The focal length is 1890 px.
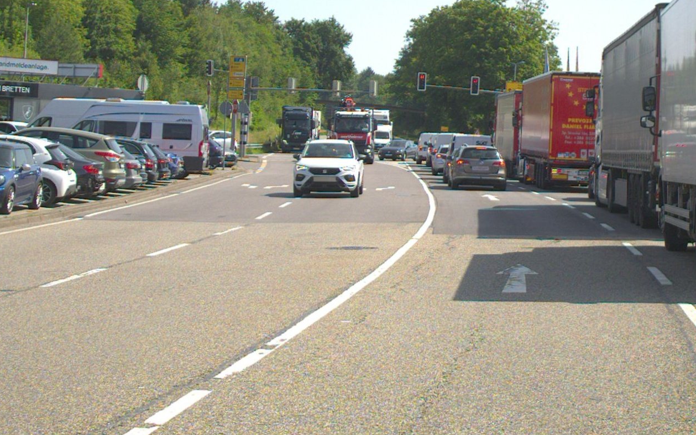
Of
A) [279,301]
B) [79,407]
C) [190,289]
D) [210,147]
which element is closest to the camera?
[79,407]

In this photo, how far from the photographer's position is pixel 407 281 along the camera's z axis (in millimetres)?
21870

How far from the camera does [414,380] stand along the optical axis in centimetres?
1258

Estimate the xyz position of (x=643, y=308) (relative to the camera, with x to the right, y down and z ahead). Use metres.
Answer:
(2.86, 0.88, 18.31)

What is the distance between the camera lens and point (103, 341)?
15.0 meters

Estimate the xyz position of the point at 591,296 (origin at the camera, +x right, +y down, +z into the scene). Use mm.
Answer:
(2554, 824, 19834)

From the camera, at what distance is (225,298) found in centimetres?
1950

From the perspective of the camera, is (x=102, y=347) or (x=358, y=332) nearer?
(x=102, y=347)

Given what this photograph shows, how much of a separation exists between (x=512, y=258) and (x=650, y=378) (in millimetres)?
13438

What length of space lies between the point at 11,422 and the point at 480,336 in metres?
5.87

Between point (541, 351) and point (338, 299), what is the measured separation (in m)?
5.12

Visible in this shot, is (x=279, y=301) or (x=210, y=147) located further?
(x=210, y=147)

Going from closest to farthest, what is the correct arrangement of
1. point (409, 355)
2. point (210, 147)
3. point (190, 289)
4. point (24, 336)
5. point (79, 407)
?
point (79, 407) < point (409, 355) < point (24, 336) < point (190, 289) < point (210, 147)

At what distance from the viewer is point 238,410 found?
11.1m

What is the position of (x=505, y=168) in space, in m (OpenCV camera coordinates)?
(5.05, -1.58, 60.89)

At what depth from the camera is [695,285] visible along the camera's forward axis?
21.5 meters

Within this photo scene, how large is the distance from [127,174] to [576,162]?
20.1 metres

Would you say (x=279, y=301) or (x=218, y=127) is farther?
(x=218, y=127)

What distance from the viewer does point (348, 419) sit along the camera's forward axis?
10776mm

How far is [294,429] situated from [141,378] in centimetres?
247

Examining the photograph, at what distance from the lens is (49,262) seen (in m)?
25.0

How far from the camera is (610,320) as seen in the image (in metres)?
17.1

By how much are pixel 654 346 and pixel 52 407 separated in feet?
18.3
